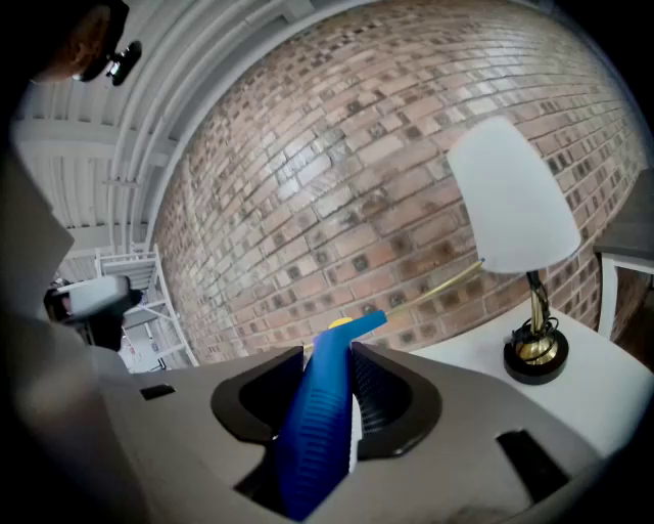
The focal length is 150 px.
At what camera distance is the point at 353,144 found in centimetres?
37.7

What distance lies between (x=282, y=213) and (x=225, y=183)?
1.274 ft

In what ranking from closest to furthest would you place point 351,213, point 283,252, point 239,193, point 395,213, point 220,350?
1. point 395,213
2. point 351,213
3. point 283,252
4. point 239,193
5. point 220,350

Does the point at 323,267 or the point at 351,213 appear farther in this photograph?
the point at 323,267

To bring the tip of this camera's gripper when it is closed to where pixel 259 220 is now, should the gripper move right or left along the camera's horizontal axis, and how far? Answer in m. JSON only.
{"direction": "left", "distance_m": 0.243}

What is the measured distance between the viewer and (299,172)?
1.451 ft

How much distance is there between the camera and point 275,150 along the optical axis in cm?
46.9

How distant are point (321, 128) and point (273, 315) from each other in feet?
2.191

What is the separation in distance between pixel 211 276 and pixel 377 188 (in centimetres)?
84.5

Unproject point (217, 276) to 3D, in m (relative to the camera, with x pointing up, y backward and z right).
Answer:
(-0.076, -0.662, -0.547)

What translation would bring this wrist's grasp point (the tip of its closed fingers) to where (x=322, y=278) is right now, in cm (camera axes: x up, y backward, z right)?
(0.1, -34.4, -1.1)

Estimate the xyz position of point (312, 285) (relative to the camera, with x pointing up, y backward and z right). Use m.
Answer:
(-0.072, -0.464, -0.049)

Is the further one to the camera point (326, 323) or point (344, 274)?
point (326, 323)

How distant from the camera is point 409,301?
369mm

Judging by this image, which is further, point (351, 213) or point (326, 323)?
point (326, 323)

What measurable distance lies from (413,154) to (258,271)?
24.36 inches

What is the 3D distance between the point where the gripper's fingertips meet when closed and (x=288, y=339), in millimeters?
503

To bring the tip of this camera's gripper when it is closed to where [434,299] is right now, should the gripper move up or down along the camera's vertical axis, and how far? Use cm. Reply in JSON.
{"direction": "down", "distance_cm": 4.5}

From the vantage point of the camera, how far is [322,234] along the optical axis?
43.6 cm

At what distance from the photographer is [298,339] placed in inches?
20.12

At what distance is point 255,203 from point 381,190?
432 millimetres

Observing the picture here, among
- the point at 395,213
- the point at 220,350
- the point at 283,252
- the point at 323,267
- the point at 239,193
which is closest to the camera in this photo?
the point at 395,213

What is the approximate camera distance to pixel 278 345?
0.553m

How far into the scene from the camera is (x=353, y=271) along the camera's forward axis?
416mm

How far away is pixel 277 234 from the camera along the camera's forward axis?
0.494 meters

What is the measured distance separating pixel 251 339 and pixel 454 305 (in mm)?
769

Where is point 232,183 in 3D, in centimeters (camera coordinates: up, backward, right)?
(33.4, -56.2, -41.3)
